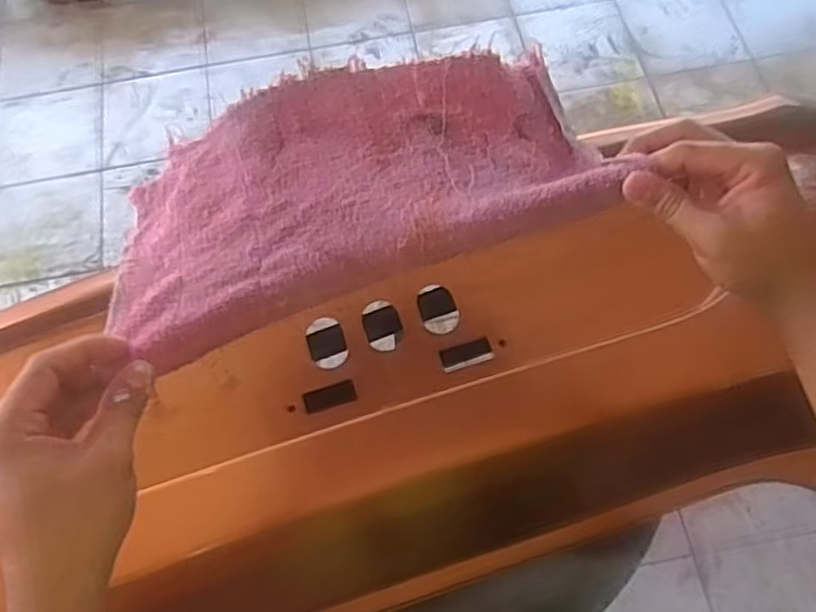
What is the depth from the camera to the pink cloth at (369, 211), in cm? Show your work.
Opposite edges: (131, 351), (638, 160)
True size parallel to the image plane ≈ 34.8 cm
Size in pixels = √((638 − 131)² + (351 − 160)²) = 542 px
Focal length ≈ 680 px
Distance from the camera = focal length × true size ÷ size in pixels = 680 × 34.8 ÷ 542 = 43.7 cm
